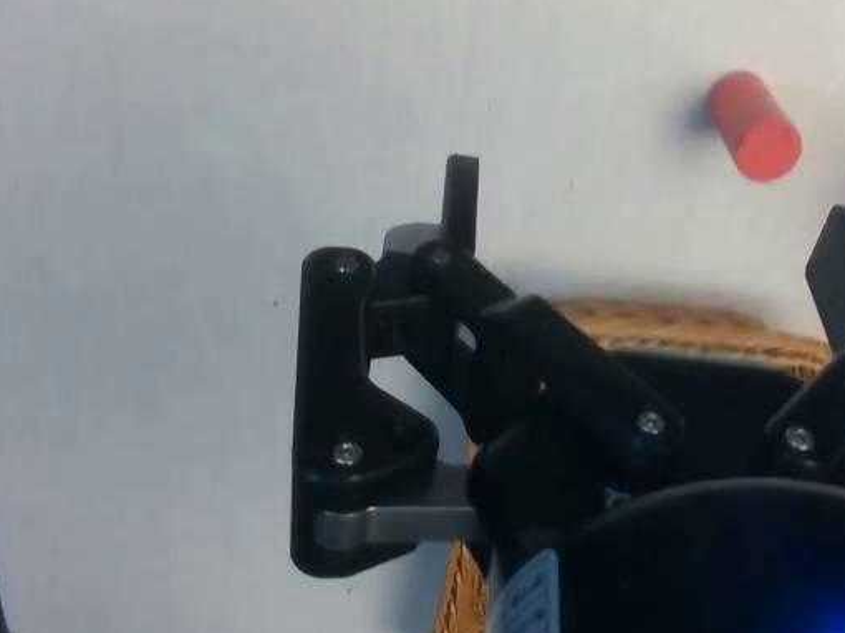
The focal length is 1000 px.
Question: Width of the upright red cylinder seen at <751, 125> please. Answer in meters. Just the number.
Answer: 0.027

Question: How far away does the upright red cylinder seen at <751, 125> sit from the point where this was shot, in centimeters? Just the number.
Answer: 43.4

